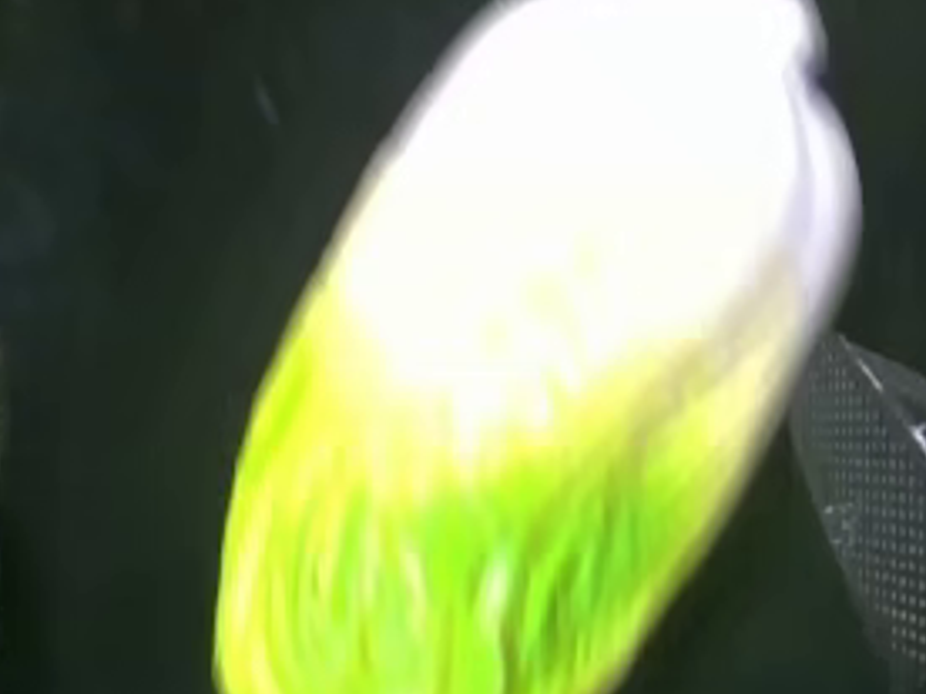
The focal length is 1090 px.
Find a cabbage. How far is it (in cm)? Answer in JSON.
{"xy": [545, 377], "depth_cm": 17.7}
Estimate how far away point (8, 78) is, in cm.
24.7
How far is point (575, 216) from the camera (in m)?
0.18
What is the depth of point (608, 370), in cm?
17.6
